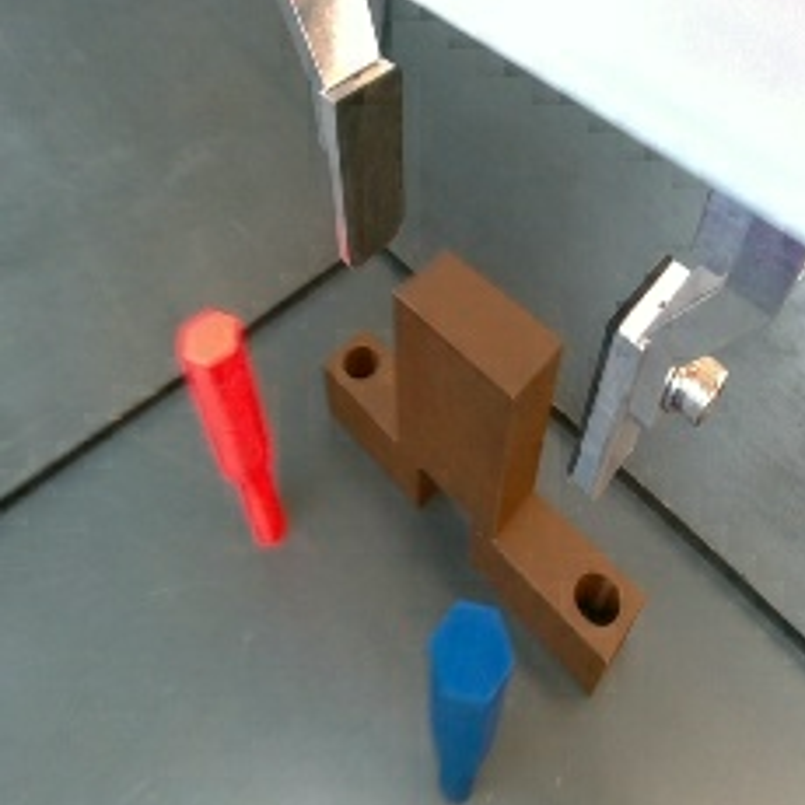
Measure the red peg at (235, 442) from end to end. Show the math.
True size ≈ 10.0 cm
Endpoints: (204, 312), (260, 543)
Size in pixels = √((260 - 204)² + (543 - 312)²) = 238 px
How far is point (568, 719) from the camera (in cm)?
23.6
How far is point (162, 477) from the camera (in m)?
0.292
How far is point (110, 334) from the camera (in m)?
0.299
